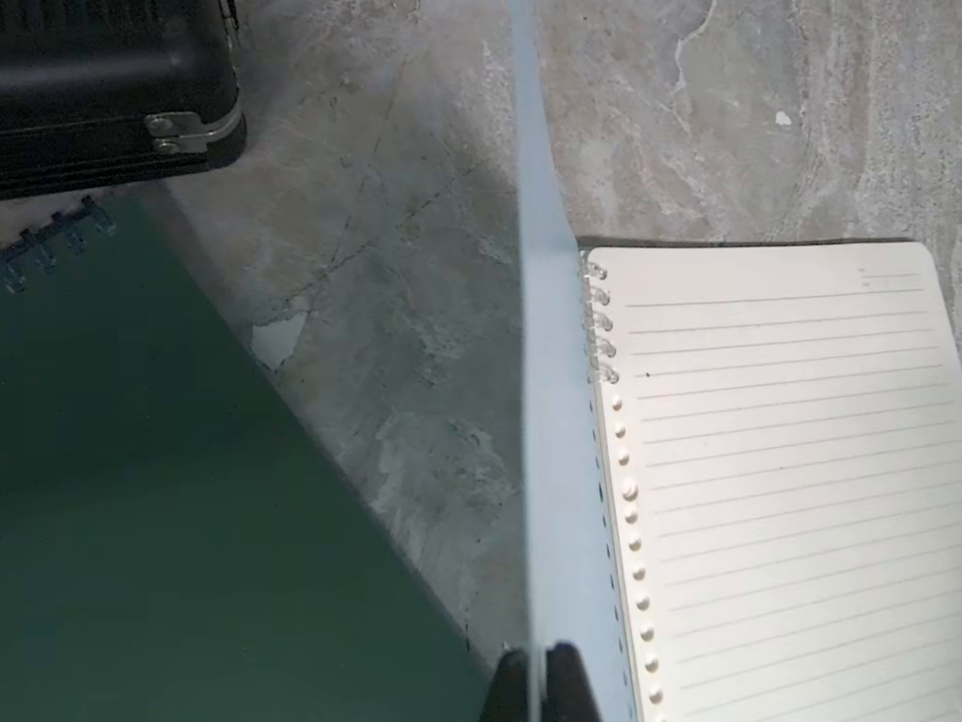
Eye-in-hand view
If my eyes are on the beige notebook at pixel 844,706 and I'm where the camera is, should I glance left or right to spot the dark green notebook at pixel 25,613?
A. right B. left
B
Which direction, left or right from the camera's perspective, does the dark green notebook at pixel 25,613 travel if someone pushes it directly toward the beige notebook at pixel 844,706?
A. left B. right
B
